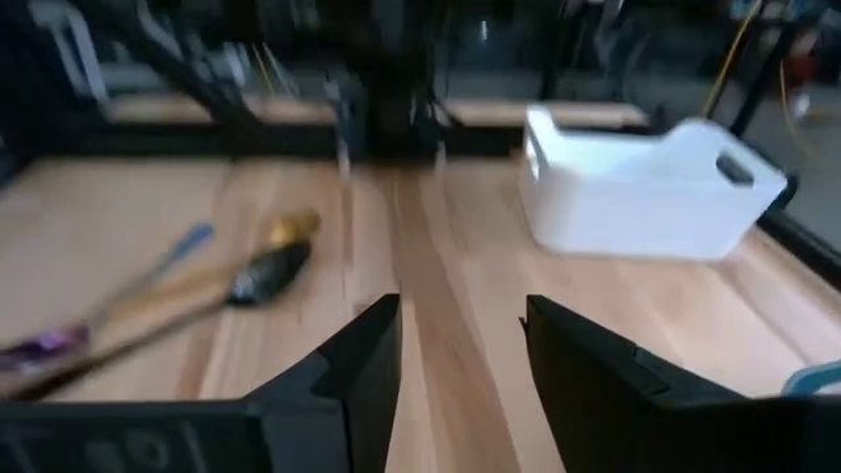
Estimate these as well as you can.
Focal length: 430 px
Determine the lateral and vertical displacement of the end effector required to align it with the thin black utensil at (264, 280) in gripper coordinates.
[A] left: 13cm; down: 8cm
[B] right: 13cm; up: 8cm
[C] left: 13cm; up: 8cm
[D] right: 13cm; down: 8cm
A
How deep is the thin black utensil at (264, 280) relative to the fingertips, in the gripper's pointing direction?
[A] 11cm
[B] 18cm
B
